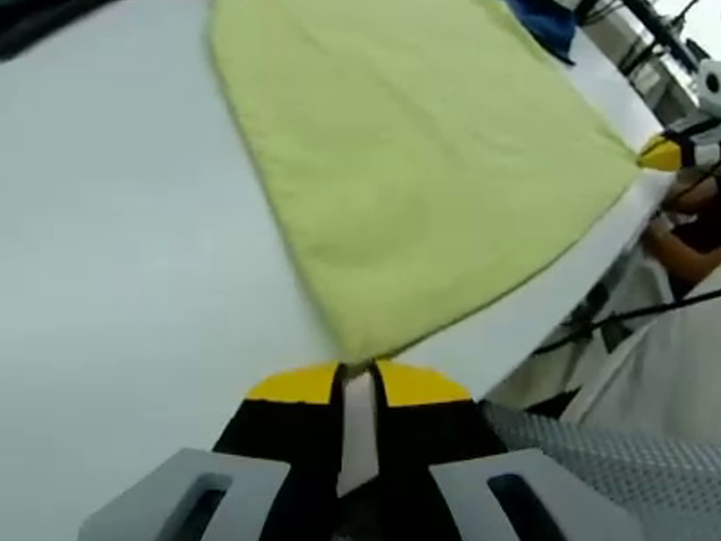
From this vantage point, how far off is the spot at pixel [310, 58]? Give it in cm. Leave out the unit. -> 19.4
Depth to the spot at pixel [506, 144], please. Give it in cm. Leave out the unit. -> 23.4
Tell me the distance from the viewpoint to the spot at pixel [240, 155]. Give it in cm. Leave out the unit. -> 15.6
